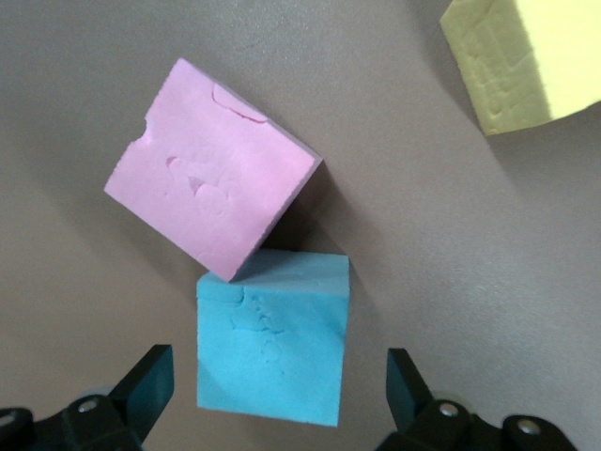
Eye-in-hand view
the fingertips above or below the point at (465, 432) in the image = above
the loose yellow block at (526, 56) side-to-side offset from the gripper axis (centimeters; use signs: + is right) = 8.3
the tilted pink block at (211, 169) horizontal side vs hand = left
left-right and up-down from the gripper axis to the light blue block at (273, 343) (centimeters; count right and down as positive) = (-0.2, -1.7)
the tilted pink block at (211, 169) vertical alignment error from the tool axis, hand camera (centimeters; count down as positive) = -8.7
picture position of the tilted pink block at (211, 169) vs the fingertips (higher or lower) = higher
